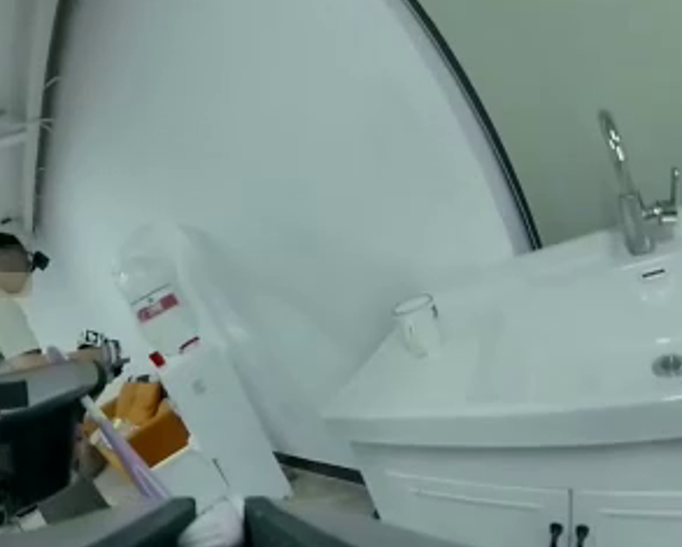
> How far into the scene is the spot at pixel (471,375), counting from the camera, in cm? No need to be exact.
Roughly 52 centimeters.
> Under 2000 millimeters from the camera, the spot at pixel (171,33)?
Yep
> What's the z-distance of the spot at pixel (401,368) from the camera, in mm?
Close to 633 millimeters.
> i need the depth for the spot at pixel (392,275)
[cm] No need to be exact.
Around 99 centimeters.
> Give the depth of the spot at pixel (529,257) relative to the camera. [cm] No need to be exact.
78 centimeters.
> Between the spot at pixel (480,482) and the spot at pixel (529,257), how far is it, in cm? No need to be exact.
I'd say 50 centimeters.
